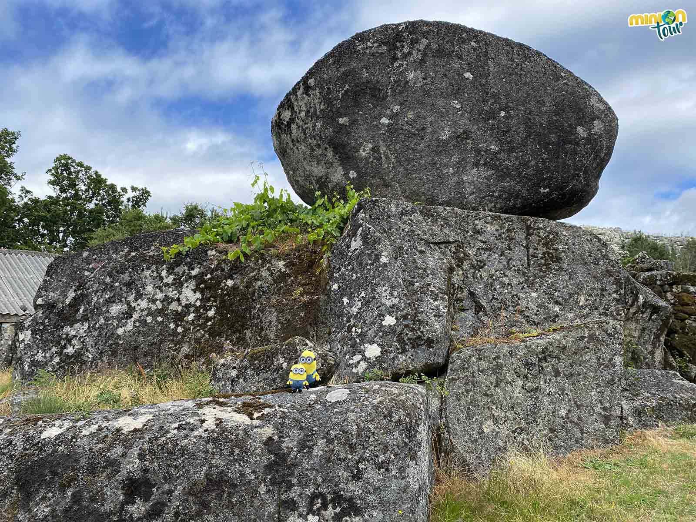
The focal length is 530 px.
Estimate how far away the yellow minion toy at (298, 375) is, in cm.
379.3
